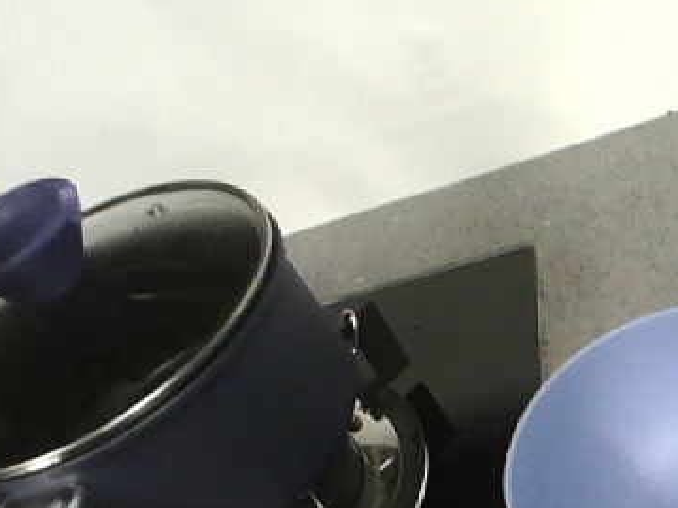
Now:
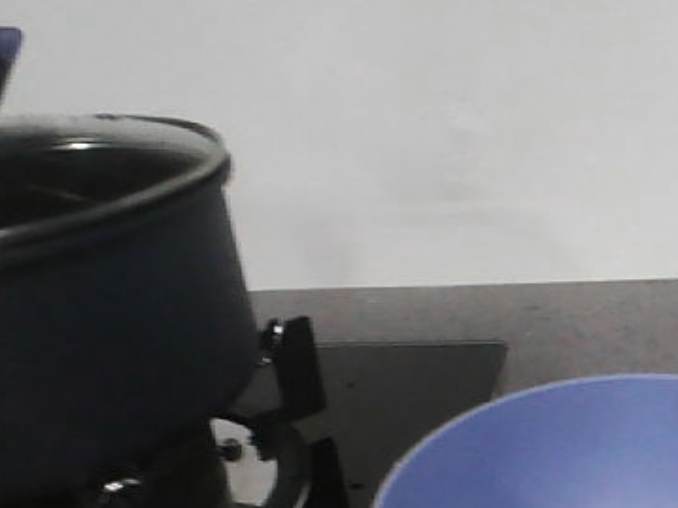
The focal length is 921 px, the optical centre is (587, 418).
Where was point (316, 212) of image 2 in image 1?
[318, 152]
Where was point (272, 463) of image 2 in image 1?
[386, 422]
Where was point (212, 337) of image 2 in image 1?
[327, 378]
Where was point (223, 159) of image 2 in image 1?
[271, 230]
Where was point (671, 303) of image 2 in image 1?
[665, 150]
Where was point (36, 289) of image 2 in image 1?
[209, 416]
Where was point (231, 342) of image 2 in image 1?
[339, 371]
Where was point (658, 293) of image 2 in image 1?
[650, 141]
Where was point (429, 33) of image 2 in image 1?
out of view
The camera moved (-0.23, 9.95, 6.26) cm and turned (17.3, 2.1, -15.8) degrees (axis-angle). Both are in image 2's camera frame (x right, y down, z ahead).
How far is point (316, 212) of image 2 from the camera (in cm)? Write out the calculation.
In image 1: (318, 152)
Lens distortion: small
Without the rotation = (318, 152) rotated by (-17.3, -2.1, 15.8) degrees = (338, 368)
Disparity in y = 368 − 212 = 156 px
Pixels from centre = 368 − 418 = -50 px
Depth = (focal length × move down − pixels from centre × move ahead) / disparity = (921 × 9.95 − (-50) × 6.26) / 156 = (9163.95 − (-313)) / 156 = 9476.95 / 156 = 60.7 cm
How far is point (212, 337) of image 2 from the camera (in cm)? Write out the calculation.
In image 1: (327, 378)
Lens distortion: small
Without the rotation = (327, 378) rotated by (-17.3, -2.1, 15.8) degrees = (267, 581)
Disparity in y = 581 − 337 = 244 px
Pixels from centre = 581 − 418 = 163 px
Depth = (focal length × move down − pixels from centre × move ahead) / disparity = (921 × 9.95 − 163 × 6.26) / 244 = (9163.95 − 1020.38) / 244 = 8143.57 / 244 = 33.4 cm
